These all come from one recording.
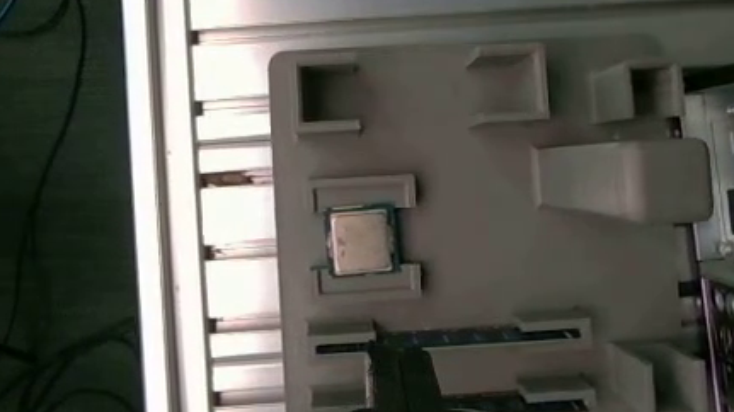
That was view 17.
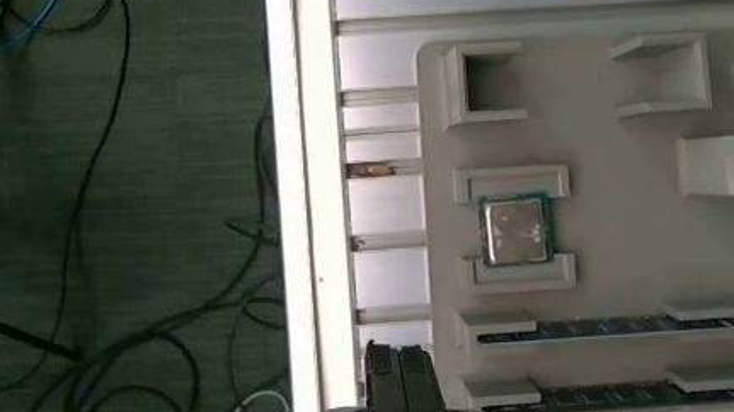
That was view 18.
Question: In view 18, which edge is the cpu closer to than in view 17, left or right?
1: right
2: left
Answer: 1

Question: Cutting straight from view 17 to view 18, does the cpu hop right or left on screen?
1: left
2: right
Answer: 2

